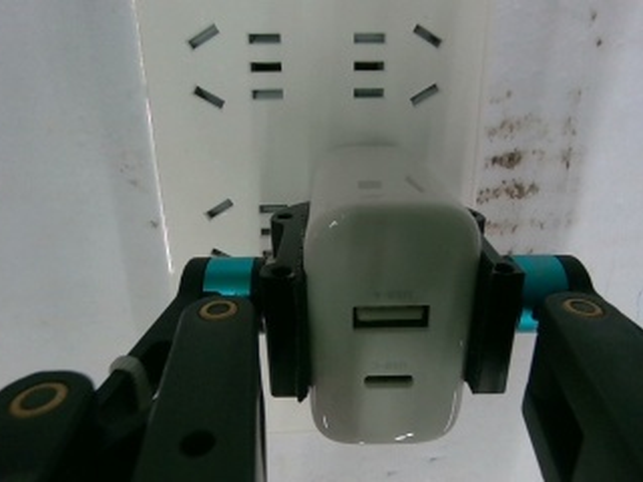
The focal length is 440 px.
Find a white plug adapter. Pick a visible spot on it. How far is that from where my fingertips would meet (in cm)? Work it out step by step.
Where the fingertips would meet: at (365, 266), depth ≈ 11.2 cm
White plug adapter: at (392, 235), depth ≈ 7.7 cm
Forward = object depth - fingertip depth = 7.7 - 11.2 = -3.5 cm
Right of the fingertips ≈ 0.2 cm
Down from the fingertips ≈ -0.7 cm
Total distance = sqrt(forward^2 + right^2 + down^2) = sqrt((-3.5)^2 + 0.2^2 + (-0.7)^2) = 3.6 cm
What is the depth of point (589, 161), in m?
0.15
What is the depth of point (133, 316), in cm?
15.5
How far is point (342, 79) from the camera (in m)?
0.11
